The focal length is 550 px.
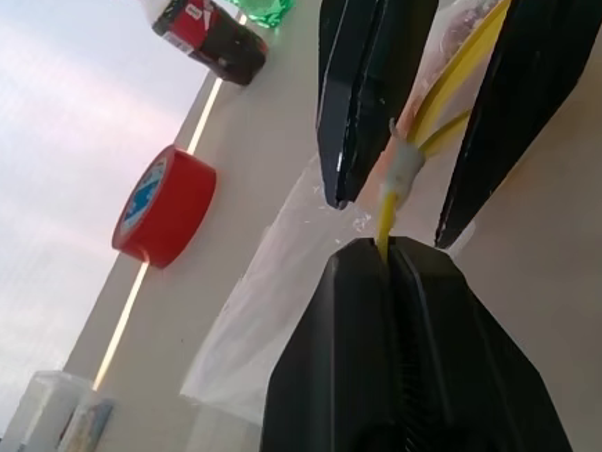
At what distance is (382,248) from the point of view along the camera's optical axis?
91 mm

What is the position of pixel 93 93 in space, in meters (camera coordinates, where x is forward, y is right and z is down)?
(0.866, -0.325, -0.209)

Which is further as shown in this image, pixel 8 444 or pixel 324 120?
pixel 8 444

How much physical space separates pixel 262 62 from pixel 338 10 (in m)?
0.53

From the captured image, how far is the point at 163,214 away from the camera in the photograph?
0.51m

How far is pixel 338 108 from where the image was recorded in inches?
4.26

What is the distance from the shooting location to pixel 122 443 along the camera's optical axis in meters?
0.42

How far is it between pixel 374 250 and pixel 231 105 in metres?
0.58

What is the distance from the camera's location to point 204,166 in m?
0.54

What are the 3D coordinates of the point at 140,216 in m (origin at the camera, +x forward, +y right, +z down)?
(0.517, -0.149, -0.009)

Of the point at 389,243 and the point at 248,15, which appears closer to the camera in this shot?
the point at 389,243

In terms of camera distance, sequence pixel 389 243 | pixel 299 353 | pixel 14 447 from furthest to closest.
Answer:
pixel 14 447 → pixel 389 243 → pixel 299 353

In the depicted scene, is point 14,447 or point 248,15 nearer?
point 14,447

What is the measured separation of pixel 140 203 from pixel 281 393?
0.50m

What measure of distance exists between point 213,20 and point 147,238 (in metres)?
0.24

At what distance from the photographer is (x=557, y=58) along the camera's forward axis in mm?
96

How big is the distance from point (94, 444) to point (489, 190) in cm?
45.2

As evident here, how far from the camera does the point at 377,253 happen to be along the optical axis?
8.7 centimetres

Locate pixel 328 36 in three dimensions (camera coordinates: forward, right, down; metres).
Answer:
(0.107, 0.005, -0.038)

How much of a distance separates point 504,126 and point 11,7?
34.53 inches

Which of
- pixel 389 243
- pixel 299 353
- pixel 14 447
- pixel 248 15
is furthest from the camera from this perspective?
pixel 248 15

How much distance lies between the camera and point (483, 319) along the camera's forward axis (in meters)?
0.07

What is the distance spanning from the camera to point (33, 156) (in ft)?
2.71
